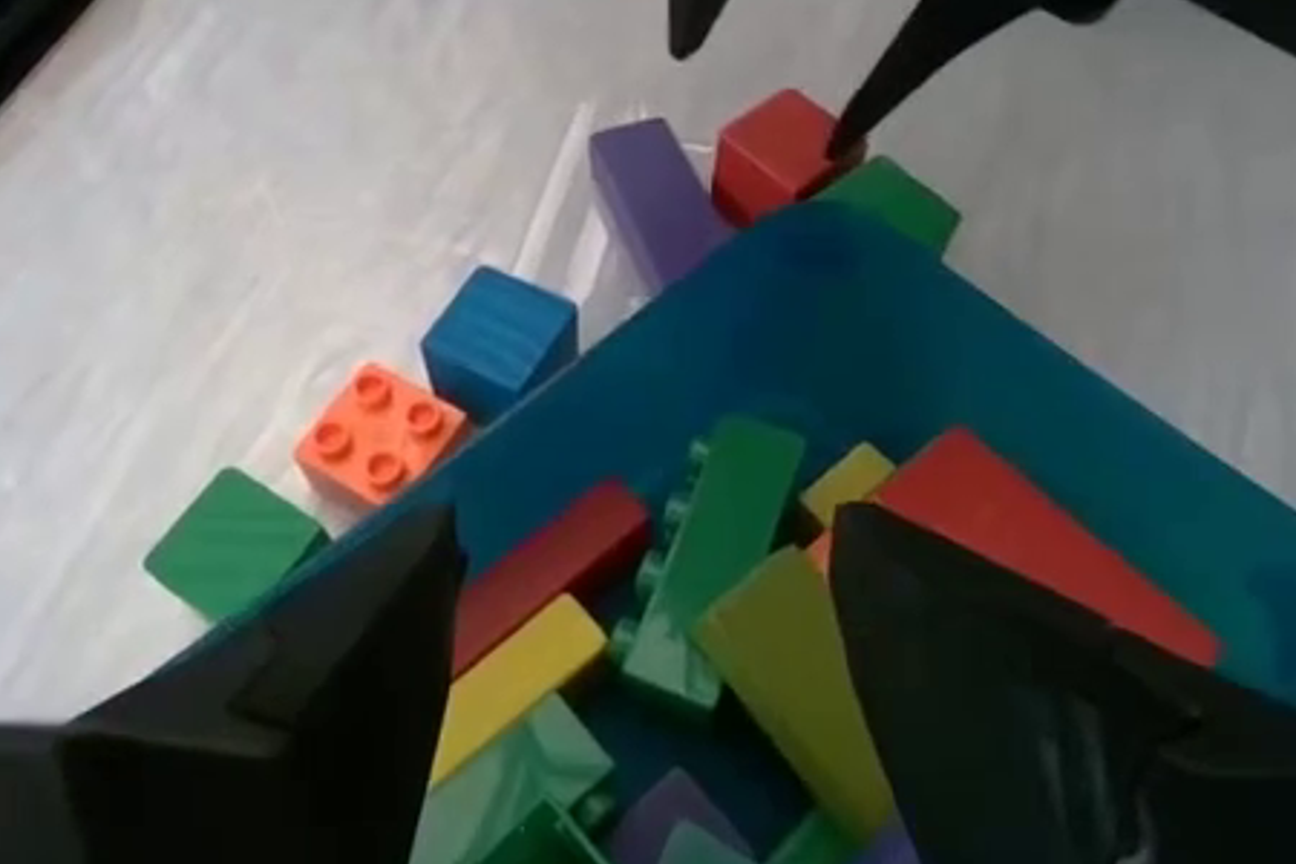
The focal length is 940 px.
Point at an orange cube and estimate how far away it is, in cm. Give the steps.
Position in the image: (372, 424)
Endpoints: (334, 494), (422, 387)
Size in pixels = √((422 - 334)² + (494 - 387)²) = 139 px
Actual size ≈ 3.4 cm
Distance = focal length · actual size / size in pixels = 940 · 3.4 / 139 = 23.0 cm
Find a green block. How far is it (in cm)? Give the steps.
Position in the image: (228, 542)
Endpoints: (187, 604), (280, 498)
Size in pixels = √((280 - 187)² + (604 - 498)²) = 141 px
Actual size ≈ 3.0 cm
Distance = focal length · actual size / size in pixels = 940 · 3.0 / 141 = 20.0 cm
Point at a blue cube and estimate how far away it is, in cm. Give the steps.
Position in the image: (499, 332)
Endpoints: (456, 401), (542, 289)
Size in pixels = √((542 - 456)² + (401 - 289)²) = 141 px
Actual size ≈ 3.6 cm
Distance = focal length · actual size / size in pixels = 940 · 3.6 / 141 = 24.0 cm
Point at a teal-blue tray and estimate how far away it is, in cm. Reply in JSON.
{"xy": [1101, 407], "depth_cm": 17.8}
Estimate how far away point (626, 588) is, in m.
0.208
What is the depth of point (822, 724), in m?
0.169
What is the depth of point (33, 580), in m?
0.238
